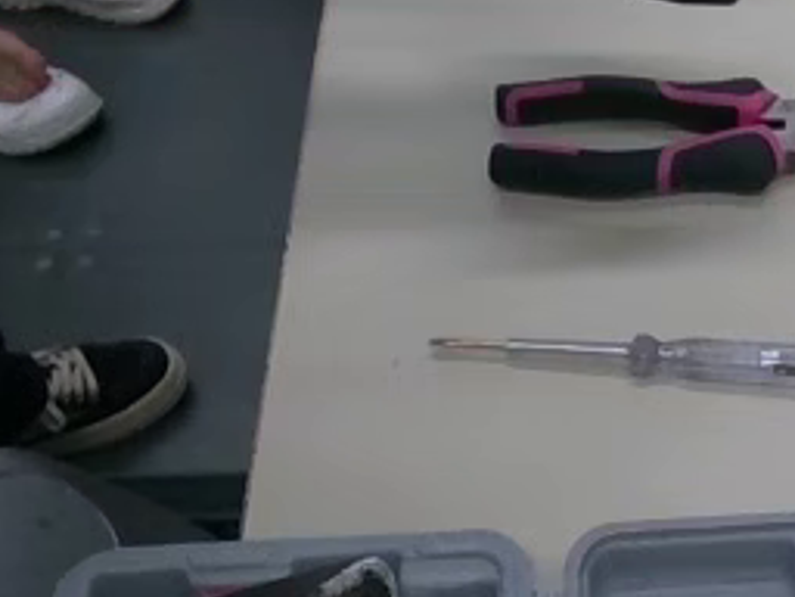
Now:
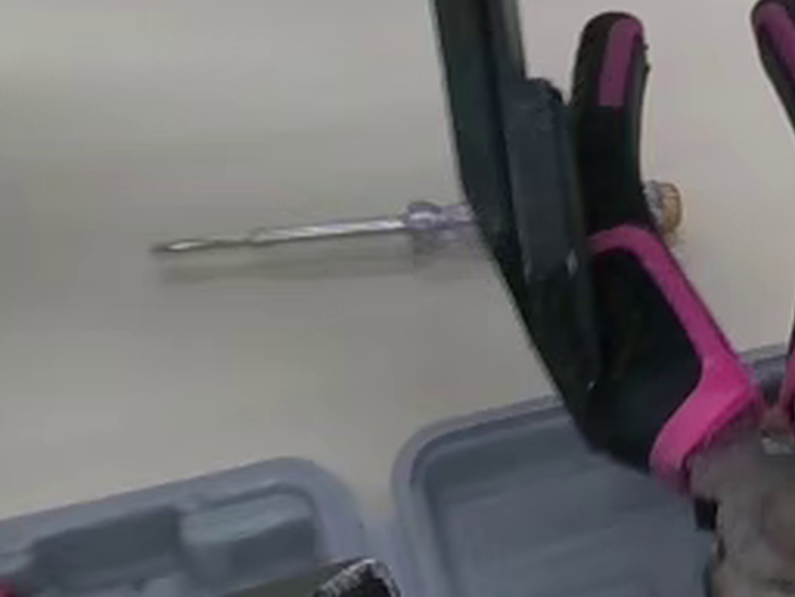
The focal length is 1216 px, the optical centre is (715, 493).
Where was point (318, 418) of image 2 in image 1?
[526, 499]
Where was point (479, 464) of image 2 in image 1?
[641, 562]
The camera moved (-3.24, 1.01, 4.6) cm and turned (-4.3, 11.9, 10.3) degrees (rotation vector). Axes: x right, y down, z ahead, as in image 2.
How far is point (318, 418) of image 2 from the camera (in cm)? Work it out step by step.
Same point in image 1: (526, 499)
Lens distortion: small
Corrected for the turn = (526, 499) rotated by (4.3, -11.9, -10.3) degrees = (252, 465)
Shift in x = 252 - 318 = -66 px
Pixels from centre = 252 - 715 = -463 px
Depth = (focal length × move right - pixels from centre × move ahead) / shift = (1216 × (-3.24) - (-463) × 4.6) / (-66) = (-3939.84 - (-2129.8)) / (-66) = -1810.04 / (-66) = 27.4 cm
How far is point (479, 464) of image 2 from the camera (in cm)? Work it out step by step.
Same point in image 1: (641, 562)
Lens distortion: small
Corrected for the turn = (641, 562) rotated by (4.3, -11.9, -10.3) degrees = (388, 507)
Shift in x = 388 - 479 = -91 px
Pixels from centre = 388 - 715 = -327 px
Depth = (focal length × move right - pixels from centre × move ahead) / shift = (1216 × (-3.24) - (-327) × 4.6) / (-91) = (-3939.84 - (-1504.2)) / (-91) = -2435.64 / (-91) = 26.8 cm
